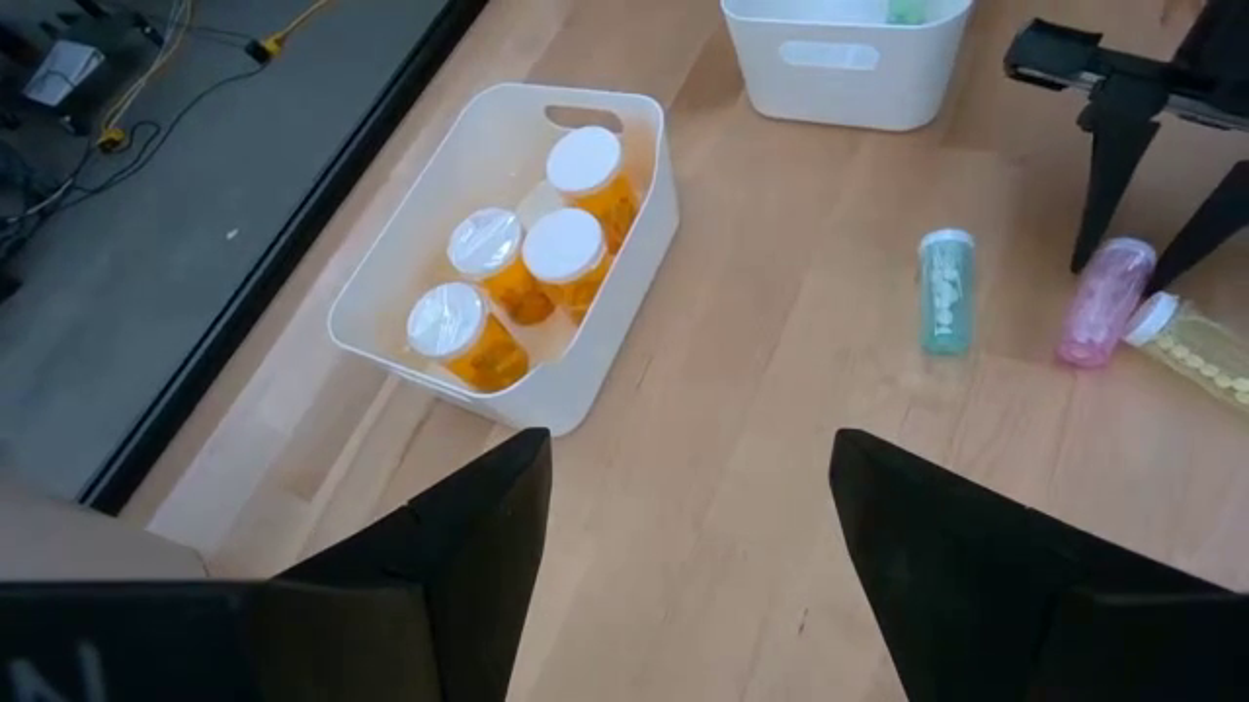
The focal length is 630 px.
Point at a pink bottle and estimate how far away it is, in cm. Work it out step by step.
Location: (1117, 273)
Edges: (1078, 364), (1131, 239)
Size in the image = √((1131 - 1078)² + (364 - 239)²) = 136 px
Physical size ≈ 6.7 cm
Distance from the camera = focal length · physical size / size in the image = 630 · 6.7 / 136 = 31.0 cm
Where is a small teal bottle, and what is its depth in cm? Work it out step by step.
Location: (947, 246)
Edges: (946, 230), (949, 353)
Size in the image = √((949 - 946)² + (353 - 230)²) = 123 px
Physical size ≈ 6.6 cm
Distance from the camera = focal length · physical size / size in the image = 630 · 6.6 / 123 = 33.8 cm
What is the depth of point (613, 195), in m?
0.368
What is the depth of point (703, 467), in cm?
34.1
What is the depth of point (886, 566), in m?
0.086
